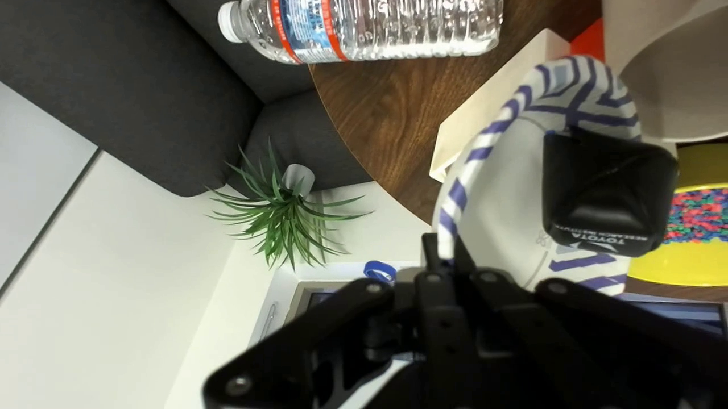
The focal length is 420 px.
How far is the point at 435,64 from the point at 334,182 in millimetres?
902

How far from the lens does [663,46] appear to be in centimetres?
21.8

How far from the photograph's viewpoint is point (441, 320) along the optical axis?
0.099 metres

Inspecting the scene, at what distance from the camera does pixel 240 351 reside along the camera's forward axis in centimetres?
115.9

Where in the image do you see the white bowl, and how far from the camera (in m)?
(495,205), 0.196 m

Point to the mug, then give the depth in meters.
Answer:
(682, 80), 0.219 meters

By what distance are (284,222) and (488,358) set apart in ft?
3.452

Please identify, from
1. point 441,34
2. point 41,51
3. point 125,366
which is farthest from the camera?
point 125,366

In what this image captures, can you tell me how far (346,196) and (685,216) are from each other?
913 millimetres

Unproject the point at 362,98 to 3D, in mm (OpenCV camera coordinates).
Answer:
(-4, -105, 400)

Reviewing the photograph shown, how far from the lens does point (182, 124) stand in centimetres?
105.5

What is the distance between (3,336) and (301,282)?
2.321 feet

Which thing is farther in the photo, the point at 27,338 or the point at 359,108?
the point at 27,338

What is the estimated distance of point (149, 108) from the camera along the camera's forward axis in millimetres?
988

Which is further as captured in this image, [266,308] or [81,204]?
[266,308]

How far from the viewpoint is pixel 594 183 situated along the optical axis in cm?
16.8

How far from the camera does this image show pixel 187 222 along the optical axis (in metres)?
1.242

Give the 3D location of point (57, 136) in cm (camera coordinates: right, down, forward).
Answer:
(-74.3, -17.2, 100.2)

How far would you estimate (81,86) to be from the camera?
88.7cm
